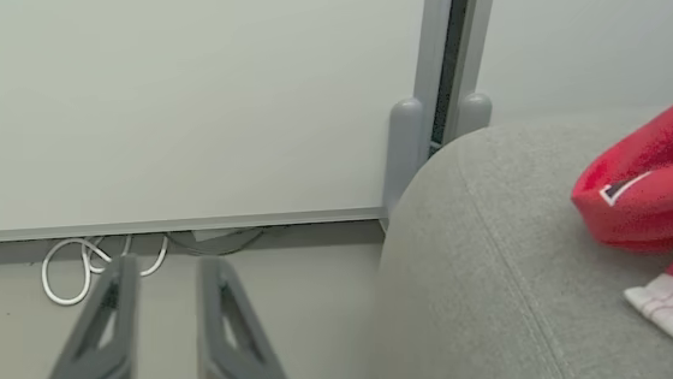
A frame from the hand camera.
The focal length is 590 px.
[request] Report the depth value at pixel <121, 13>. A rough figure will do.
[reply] 0.67 metres
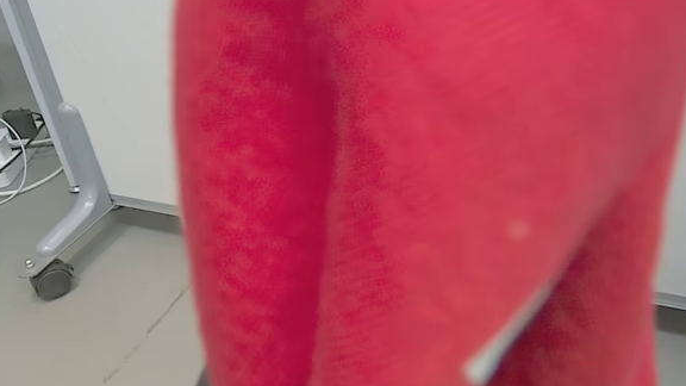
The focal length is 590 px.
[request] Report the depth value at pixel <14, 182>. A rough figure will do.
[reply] 1.15 metres
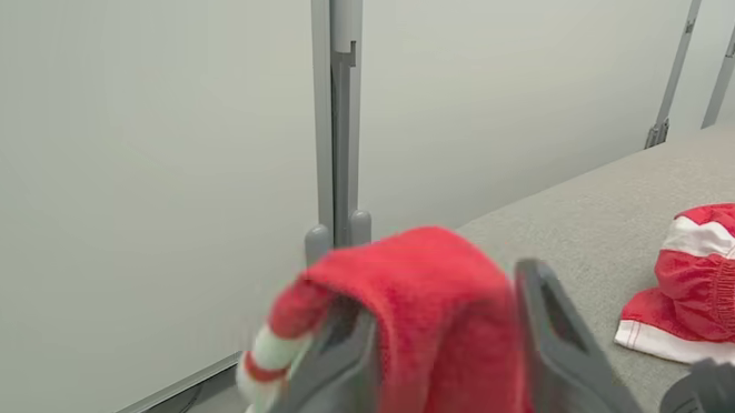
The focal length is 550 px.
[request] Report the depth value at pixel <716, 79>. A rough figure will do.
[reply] 1.35 metres
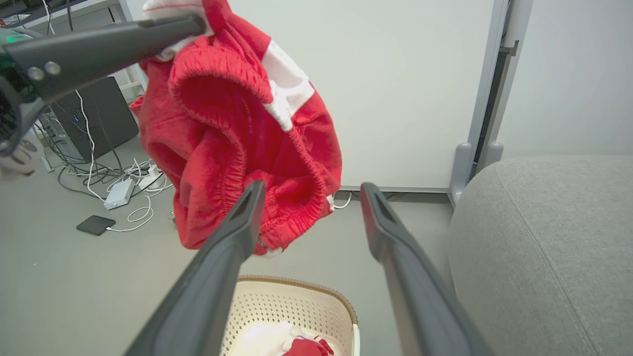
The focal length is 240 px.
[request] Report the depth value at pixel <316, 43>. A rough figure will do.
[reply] 0.63 metres
